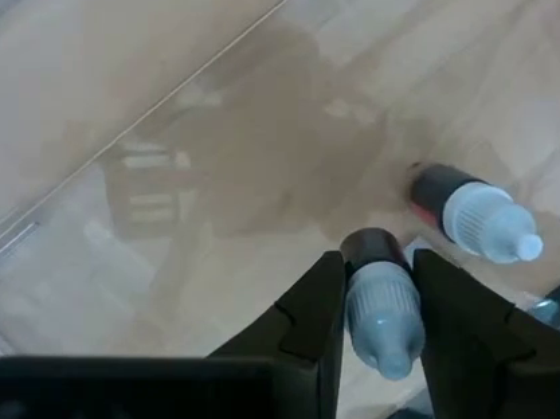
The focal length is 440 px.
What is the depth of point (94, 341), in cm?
13.9
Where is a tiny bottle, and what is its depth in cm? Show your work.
Pixel: (463, 207)
Opposite edges: (462, 248), (491, 185)
Span in the image = √((491 - 462)² + (248 - 185)²) = 69 px
Actual span ≈ 1.7 cm
Distance from the camera = focal length × actual span / span in the image = 440 × 1.7 / 69 = 10.8 cm
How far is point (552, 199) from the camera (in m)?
0.150
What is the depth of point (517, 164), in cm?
14.4
